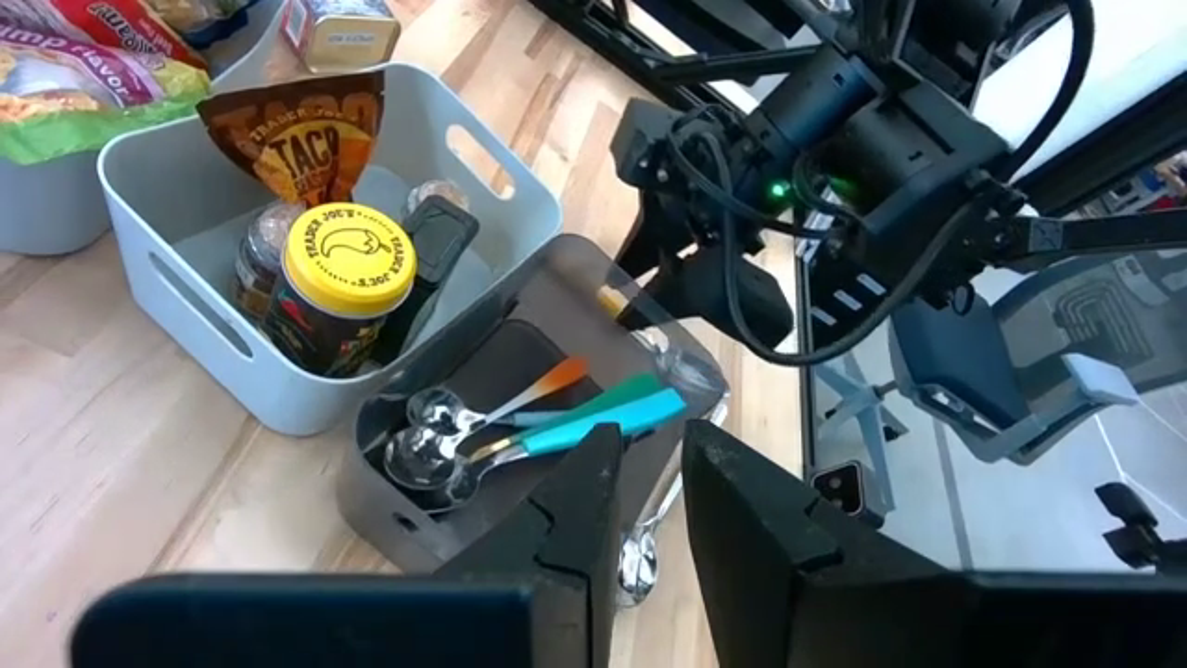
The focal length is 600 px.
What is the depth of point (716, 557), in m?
0.084
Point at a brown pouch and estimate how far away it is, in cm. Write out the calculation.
Location: (293, 130)
Opposite edges: (226, 154), (376, 133)
Span in the image = sqrt((376 - 226)^2 + (154 - 133)^2) = 151 px
Real span: about 6.8 cm
Depth = focal length * real span / span in the image = 600 * 6.8 / 151 = 27.0 cm
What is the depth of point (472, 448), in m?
0.308
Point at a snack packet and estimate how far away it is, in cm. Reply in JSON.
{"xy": [84, 91], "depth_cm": 23.1}
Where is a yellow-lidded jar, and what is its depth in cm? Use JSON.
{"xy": [347, 266], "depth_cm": 22.8}
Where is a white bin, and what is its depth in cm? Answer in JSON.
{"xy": [182, 197], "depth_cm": 28.1}
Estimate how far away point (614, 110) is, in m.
0.615
